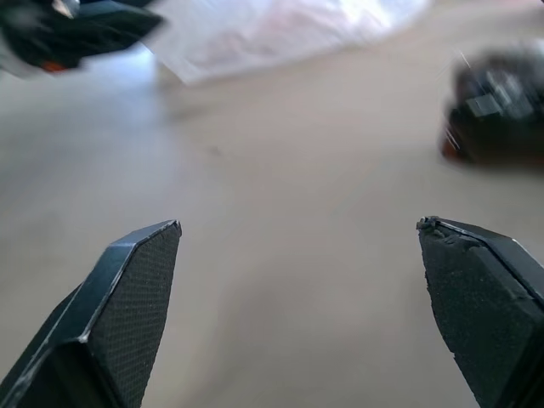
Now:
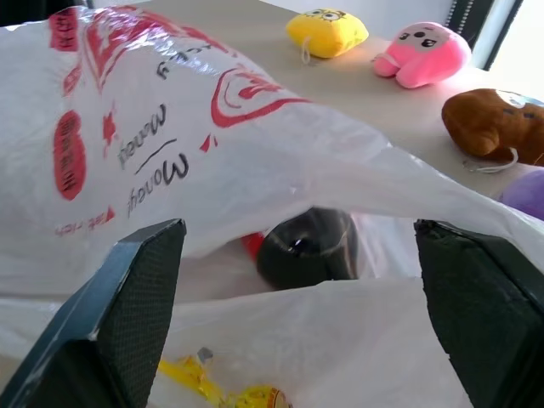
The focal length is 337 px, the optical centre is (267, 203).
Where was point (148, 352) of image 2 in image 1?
on the gripper
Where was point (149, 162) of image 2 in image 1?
out of view
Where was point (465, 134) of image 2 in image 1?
out of view
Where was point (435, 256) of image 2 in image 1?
on the gripper
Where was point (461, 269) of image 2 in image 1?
on the gripper
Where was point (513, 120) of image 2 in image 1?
out of view
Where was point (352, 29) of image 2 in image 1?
out of view
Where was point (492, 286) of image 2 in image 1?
on the gripper
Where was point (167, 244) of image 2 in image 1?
on the gripper
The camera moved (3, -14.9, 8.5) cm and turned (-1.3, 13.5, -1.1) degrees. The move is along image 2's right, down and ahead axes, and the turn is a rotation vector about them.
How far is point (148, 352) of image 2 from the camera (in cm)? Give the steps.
Match in image 1: it moves with the camera, so can't triangulate
Depth by eye ~ 7.1 cm
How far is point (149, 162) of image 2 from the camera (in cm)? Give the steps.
Match in image 1: out of view, so can't triangulate
Depth by eye ~ 16.2 cm
